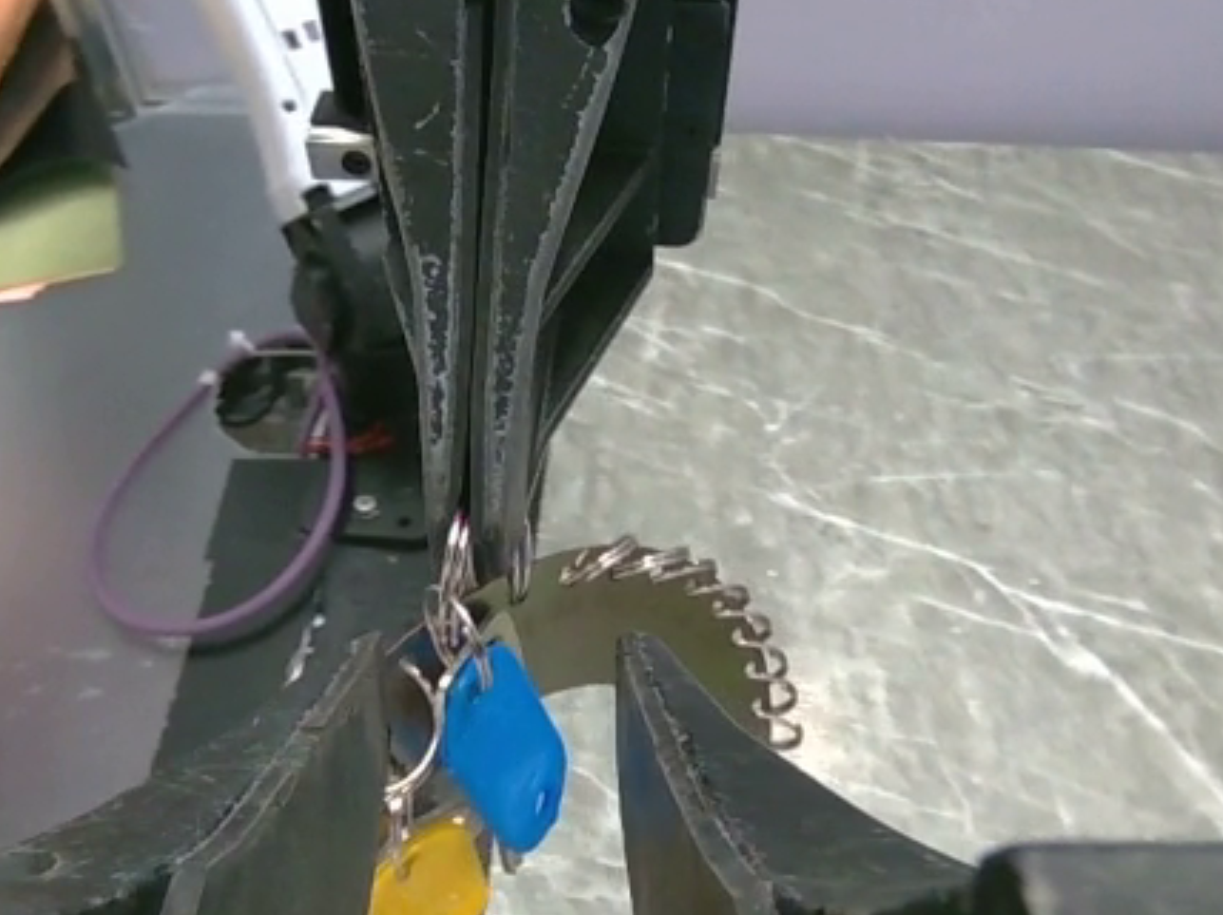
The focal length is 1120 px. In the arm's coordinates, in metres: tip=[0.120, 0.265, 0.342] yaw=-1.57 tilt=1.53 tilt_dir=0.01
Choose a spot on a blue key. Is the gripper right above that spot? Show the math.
Blue key: at (500, 736)
Where the gripper would land: (511, 762)
Error right in the image ≈ -0.001 m
Error up in the image ≈ 0.003 m
Image right, in the arm's axes = (cos(yaw), sin(yaw)) = (cos(-1.57), sin(-1.57)) = (0.001, -1.000)
Image up, in the arm's axes = (-sin(yaw), cos(yaw)) = (1.000, 0.001)
Move = error right · image right + error up · image up = -0.001 · (0.001, -1.000) + 0.003 · (1.000, 0.001) = (0.003, 0.001) m
Goal = tip + move = (0.120, 0.265) + (0.003, 0.001) = (0.123, 0.266) m
Length of the move = √(0.003² + 0.001²) = 0.003 m
Lined up (within 0.02 m)? 0.003 < 0.02, so yes
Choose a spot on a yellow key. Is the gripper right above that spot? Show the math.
Yellow key: at (431, 890)
Where the gripper would land: (511, 762)
Error right in the image ≈ -0.014 m
Error up in the image ≈ -0.014 m
Image right, in the arm's axes = (cos(yaw), sin(yaw)) = (cos(-1.57), sin(-1.57)) = (0.001, -1.000)
Image up, in the arm's axes = (-sin(yaw), cos(yaw)) = (1.000, 0.001)
Move = error right · image right + error up · image up = -0.014 · (0.001, -1.000) + (-0.014) · (1.000, 0.001) = (-0.014, 0.014) m
Goal = tip + move = (0.120, 0.265) + (-0.014, 0.014) = (0.106, 0.279) m
Length of the move = √((-0.014)² + 0.014²) = 0.01980 m
Lined up (within 0.02 m)? 0.01980 < 0.02, so yes
